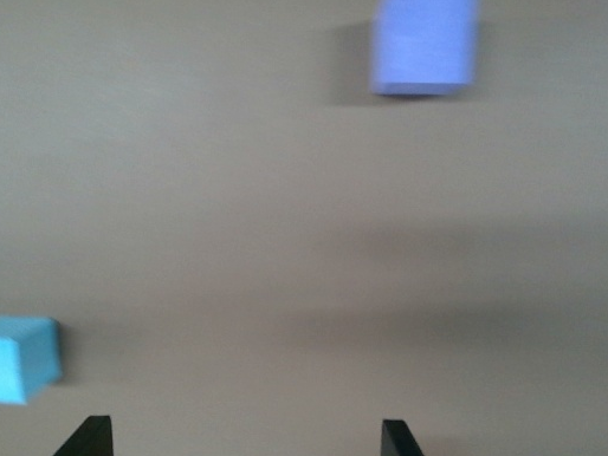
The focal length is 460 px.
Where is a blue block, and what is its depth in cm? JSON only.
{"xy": [4, 357], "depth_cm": 40.9}
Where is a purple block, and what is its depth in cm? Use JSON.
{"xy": [425, 43], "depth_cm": 32.3}
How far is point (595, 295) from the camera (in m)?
0.409
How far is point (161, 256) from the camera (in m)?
0.435
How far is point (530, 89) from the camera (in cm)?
37.7
